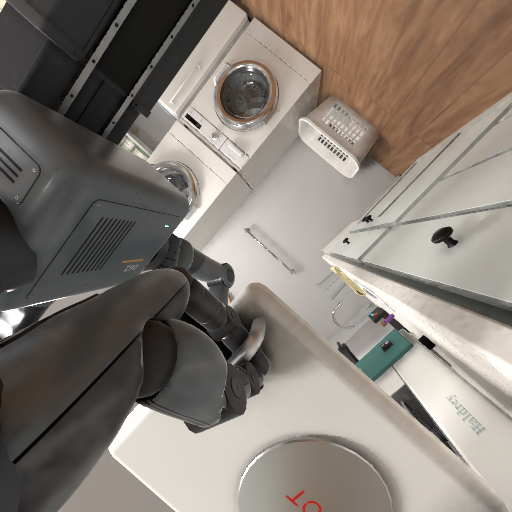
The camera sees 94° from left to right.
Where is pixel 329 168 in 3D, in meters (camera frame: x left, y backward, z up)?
(-0.646, -2.087, 0.770)

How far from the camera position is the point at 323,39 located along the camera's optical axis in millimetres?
1347

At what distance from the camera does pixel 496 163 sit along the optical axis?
448 mm

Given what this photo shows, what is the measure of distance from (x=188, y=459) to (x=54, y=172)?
1.005 feet

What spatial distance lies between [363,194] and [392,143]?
0.47 m

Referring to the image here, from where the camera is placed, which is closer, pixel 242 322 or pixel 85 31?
pixel 242 322

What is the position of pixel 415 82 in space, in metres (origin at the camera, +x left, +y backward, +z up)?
(-0.772, -1.149, 0.840)

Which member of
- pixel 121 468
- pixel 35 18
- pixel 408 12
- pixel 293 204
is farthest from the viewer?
pixel 293 204

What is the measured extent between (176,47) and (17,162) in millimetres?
352

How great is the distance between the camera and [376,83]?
1.33 metres

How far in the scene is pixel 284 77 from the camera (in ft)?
5.20

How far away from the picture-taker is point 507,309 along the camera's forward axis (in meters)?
0.23

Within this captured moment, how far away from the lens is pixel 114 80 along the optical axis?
394 millimetres

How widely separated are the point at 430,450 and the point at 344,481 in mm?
68

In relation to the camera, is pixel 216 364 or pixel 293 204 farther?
pixel 293 204

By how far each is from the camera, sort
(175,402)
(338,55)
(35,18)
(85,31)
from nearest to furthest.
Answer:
(175,402) → (35,18) → (85,31) → (338,55)

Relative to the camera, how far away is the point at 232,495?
0.646 feet

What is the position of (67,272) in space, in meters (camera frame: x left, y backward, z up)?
(0.269, -0.339, -0.024)

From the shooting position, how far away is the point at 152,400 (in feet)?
0.25

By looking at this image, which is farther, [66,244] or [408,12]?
[408,12]

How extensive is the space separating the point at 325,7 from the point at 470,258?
1.51 metres

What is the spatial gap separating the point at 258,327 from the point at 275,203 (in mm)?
2103

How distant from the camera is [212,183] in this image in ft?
5.55
